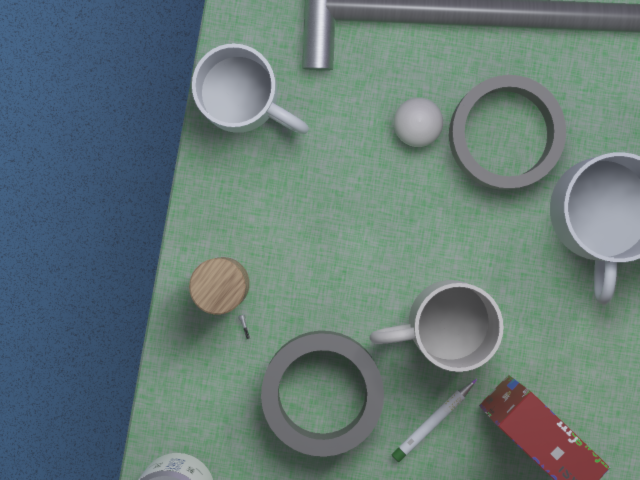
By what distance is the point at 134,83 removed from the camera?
2.253 metres

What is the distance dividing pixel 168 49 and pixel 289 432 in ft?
2.907

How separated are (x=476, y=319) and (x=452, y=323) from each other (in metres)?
0.021

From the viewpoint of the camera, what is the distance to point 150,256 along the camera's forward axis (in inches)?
88.72

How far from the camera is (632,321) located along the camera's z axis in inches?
60.33

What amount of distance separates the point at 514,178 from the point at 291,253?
20.6 centimetres

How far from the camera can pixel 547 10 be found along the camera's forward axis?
4.942 ft

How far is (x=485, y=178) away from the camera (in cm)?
148.4

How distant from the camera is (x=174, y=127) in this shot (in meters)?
2.253

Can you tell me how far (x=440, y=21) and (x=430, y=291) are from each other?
239 millimetres

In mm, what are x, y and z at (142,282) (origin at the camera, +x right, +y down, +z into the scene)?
(-228, 55, 2254)

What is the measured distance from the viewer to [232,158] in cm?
153.2

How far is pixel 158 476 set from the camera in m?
1.411

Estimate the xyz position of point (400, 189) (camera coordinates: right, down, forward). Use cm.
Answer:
(7.0, -4.4, 153.2)
